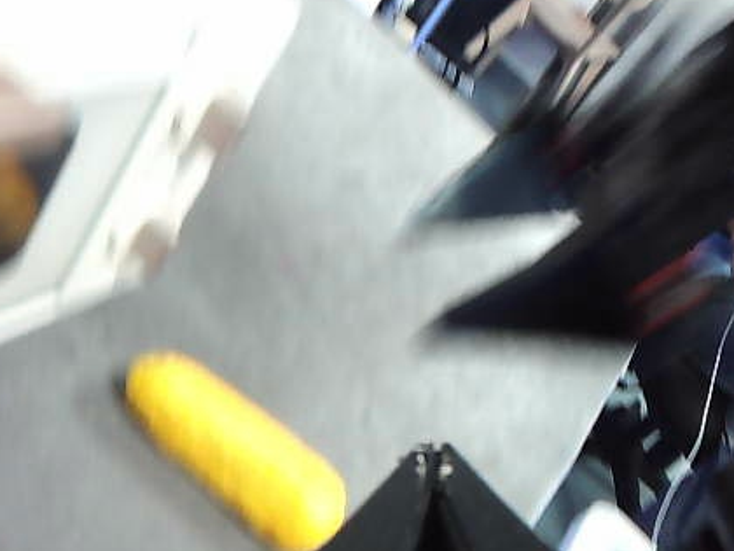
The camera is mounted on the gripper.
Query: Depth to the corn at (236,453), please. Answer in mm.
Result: That's 403 mm.
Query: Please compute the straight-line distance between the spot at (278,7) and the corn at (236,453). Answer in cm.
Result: It comes to 21.2 cm.
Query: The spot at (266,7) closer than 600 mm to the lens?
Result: yes
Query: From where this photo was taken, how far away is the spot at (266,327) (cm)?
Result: Somewhere near 52.2 cm.
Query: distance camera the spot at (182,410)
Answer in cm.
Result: 40.7 cm from the camera.
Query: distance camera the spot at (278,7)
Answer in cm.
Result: It's roughly 33.7 cm from the lens.
